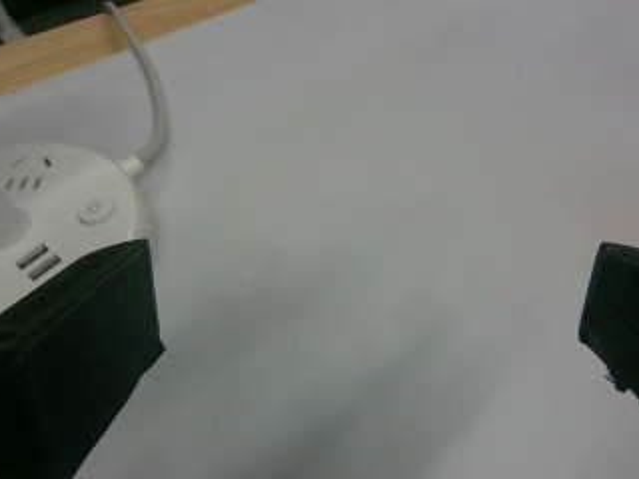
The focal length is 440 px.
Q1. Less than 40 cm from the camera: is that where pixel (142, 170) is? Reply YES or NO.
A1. YES

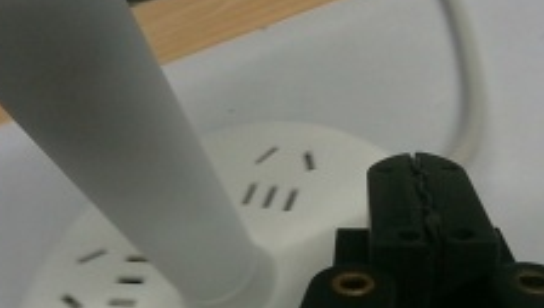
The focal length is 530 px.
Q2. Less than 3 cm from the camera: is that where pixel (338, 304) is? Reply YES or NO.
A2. NO

